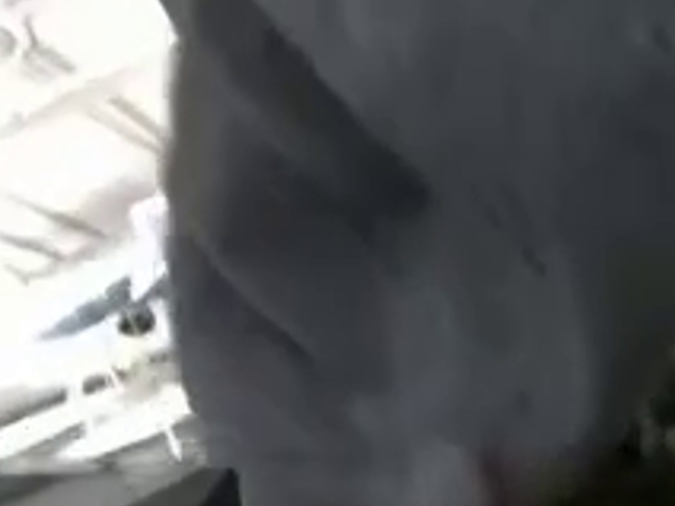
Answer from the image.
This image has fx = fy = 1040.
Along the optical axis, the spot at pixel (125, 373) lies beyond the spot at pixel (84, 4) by 1.86 m.
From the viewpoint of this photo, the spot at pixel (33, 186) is 4.32 m away.
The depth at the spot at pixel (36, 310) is 4.86 m.
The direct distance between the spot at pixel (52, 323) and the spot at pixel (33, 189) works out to 0.81 m.
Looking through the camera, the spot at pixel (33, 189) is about 4.32 m away.
